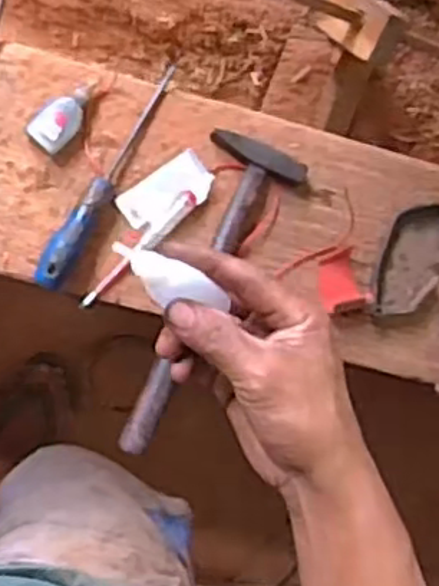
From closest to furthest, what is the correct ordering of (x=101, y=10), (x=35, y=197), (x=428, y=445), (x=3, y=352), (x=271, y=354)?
(x=271, y=354) < (x=35, y=197) < (x=101, y=10) < (x=3, y=352) < (x=428, y=445)

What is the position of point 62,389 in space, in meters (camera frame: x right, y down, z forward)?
(-0.267, 0.164, 1.423)

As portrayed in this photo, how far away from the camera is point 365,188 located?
2.546 feet

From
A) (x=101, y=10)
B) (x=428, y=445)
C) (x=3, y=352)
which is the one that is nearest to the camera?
(x=101, y=10)

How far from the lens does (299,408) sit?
45.8 centimetres

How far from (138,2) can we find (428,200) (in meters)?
0.379

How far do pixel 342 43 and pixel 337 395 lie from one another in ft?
1.753

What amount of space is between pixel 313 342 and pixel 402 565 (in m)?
0.130

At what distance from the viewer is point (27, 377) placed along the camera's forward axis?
4.509ft

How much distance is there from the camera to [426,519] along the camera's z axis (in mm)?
1711

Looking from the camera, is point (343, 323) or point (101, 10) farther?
point (101, 10)

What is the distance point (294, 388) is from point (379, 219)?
0.356 meters

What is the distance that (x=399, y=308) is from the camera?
0.766m

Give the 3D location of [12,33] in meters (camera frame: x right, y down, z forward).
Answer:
(-0.228, -0.284, 0.929)

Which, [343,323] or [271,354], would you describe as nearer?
[271,354]

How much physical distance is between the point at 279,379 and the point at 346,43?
53.6cm

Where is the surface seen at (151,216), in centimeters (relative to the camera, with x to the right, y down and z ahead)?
(-6.0, -6.7, 73.8)

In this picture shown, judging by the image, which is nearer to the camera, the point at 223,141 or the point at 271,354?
the point at 271,354

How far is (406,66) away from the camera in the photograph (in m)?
0.971

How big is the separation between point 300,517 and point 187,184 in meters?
0.347

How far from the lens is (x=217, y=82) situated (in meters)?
0.964

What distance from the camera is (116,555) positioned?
70.2 centimetres

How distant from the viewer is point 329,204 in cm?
77.8
